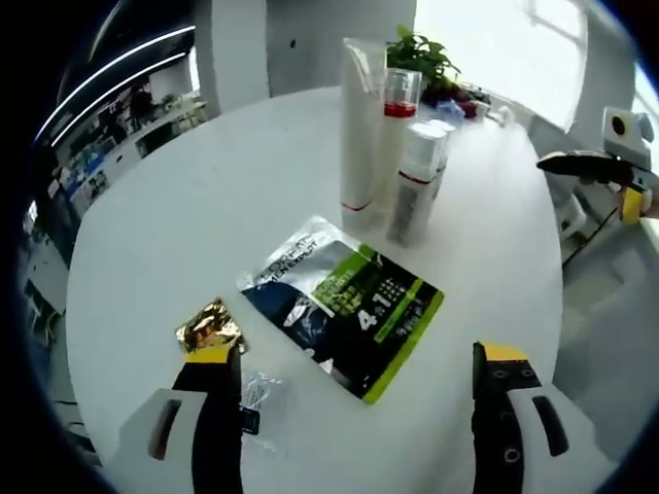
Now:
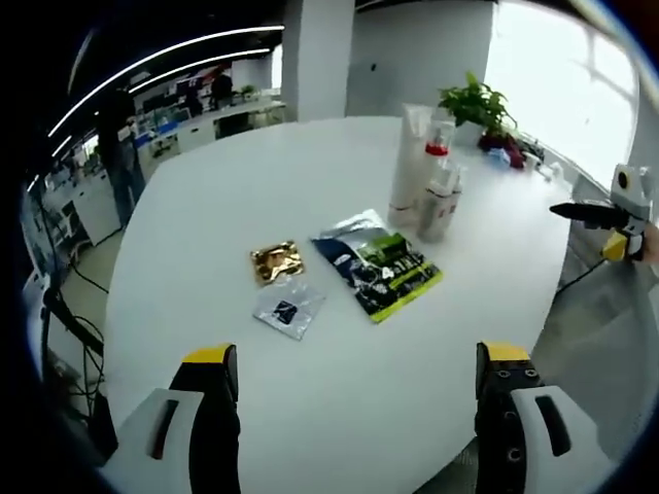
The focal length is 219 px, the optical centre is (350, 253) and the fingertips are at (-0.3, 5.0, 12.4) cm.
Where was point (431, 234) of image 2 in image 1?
[412, 234]
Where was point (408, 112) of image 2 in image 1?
[353, 53]
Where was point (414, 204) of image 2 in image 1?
[378, 195]
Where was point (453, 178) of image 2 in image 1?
[436, 150]
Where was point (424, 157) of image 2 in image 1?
[384, 124]
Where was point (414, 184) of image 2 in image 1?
[374, 166]
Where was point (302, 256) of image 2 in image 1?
[238, 323]
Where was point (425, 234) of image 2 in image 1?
[404, 237]
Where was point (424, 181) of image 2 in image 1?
[391, 161]
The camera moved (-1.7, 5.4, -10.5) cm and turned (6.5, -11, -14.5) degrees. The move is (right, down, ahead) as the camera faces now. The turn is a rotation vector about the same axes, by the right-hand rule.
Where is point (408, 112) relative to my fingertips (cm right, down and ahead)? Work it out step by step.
In image 1: (353, 53)
Lens distortion: too large to triangulate
Depth ≈ 21.2 cm
Right of the camera ≈ 6.8 cm
Down from the camera ≈ -16.6 cm
From the fingertips = (right, down, depth) - fingertips = (6.8, -16.6, 21.2) - (-0.3, 5.0, 12.4) = (7.1, -21.6, 8.8) cm
Between the fingers? no
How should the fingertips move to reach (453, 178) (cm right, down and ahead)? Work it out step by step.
In image 1: (436, 150)
Lens distortion: noticeable, but triangulation still works here
With the camera's turn undone = (436, 150) rotated by (-6.5, 11, 14.5) degrees = (506, 201)
Shift in x = 506 - 453 = 53 px
Pixels from centre = 506 - 350 = 156 px
Depth = (focal length × move right - pixels from centre × move ahead) / shift = (219 × (-1.7) - 156 × (-10.5)) / 53 = (-372.3 - (-1638)) / 53 = 1265.7 / 53 = 23.9 cm
Right of the camera ≈ 12.8 cm
Down from the camera ≈ -9.3 cm
From the fingertips = (right, down, depth) - fingertips = (12.8, -9.3, 23.9) - (-0.3, 5.0, 12.4) = (13.1, -14.3, 11.5) cm
Between the fingers? no
